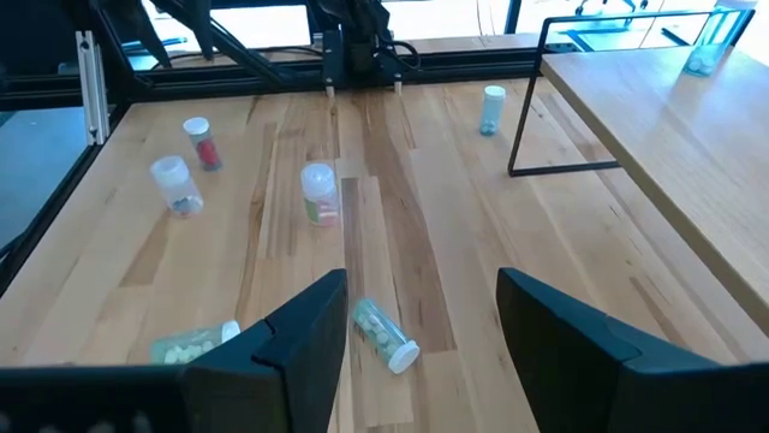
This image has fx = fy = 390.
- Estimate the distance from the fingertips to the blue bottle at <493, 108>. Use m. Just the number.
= 0.443
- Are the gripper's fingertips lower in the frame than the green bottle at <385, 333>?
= no
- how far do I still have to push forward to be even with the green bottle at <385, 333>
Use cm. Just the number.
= 16.3
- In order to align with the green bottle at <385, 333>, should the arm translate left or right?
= left
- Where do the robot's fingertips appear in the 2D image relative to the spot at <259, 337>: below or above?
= above
